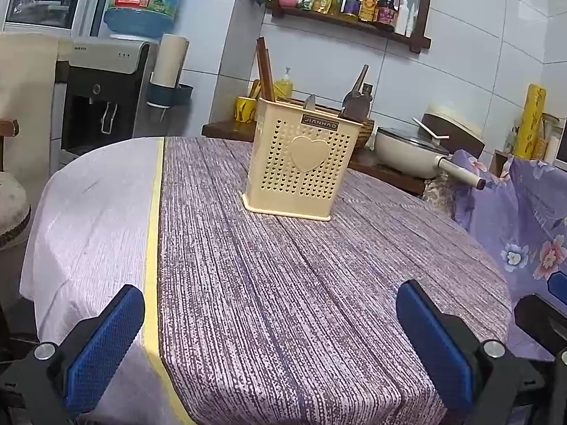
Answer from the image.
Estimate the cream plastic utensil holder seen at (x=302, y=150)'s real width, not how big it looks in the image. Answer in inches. approximately 5.4 in
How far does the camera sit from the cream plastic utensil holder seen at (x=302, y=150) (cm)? approximately 42.0 cm
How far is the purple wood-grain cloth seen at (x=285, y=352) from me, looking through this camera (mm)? approximately 210 mm
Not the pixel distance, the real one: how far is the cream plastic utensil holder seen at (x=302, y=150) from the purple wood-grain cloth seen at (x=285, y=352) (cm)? approximately 27.6 cm
